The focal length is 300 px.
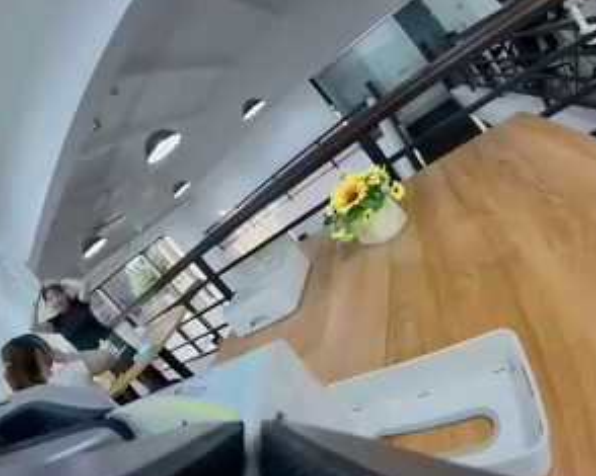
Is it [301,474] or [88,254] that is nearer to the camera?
[301,474]

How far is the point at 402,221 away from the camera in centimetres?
71.2

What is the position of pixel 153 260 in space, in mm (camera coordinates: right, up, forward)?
(-2979, -429, 5848)

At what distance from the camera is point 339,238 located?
0.714m

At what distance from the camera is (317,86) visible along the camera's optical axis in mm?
5929

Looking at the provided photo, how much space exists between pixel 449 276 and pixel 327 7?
6065 millimetres

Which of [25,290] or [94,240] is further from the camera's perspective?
[94,240]

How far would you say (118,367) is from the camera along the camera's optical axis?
4.508 feet

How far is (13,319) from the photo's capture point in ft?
7.513

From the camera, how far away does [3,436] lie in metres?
0.106

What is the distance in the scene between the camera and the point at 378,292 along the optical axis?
0.558 metres

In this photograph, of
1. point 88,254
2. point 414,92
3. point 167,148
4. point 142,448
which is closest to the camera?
point 142,448

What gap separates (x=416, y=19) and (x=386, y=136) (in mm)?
2507

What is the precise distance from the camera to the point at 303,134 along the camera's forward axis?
619.4 centimetres

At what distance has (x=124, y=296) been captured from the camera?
18.137ft

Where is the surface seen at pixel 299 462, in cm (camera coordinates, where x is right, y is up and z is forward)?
(0.2, -6.6, 7.7)

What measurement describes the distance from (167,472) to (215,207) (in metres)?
6.759

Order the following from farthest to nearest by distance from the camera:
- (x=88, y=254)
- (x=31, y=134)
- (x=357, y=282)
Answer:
(x=88, y=254), (x=31, y=134), (x=357, y=282)

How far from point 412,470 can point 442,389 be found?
0.257 metres

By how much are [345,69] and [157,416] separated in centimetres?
665.4

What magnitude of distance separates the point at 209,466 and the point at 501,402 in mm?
265

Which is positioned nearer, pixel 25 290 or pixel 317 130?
pixel 25 290

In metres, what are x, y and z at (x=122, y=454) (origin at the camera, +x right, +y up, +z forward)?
(-0.045, -0.058, 0.061)
